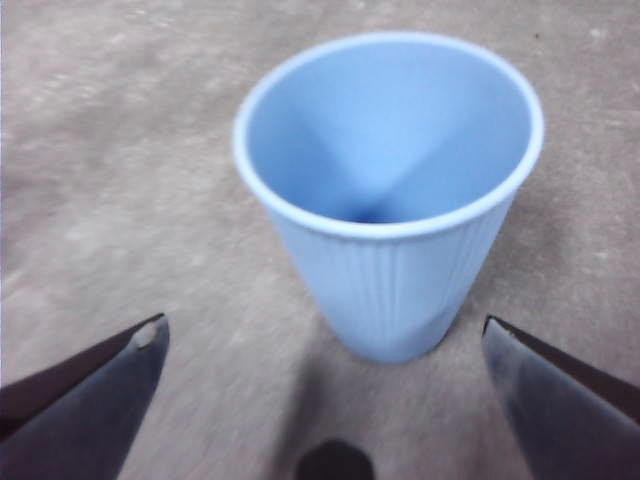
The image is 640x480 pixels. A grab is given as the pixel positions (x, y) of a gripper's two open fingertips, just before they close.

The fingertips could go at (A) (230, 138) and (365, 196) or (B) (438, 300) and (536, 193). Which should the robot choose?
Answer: A

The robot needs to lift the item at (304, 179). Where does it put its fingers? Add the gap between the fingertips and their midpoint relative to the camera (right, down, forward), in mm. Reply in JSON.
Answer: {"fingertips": [[241, 221], [539, 238]], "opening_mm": 90, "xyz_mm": [16, -3, 137]}

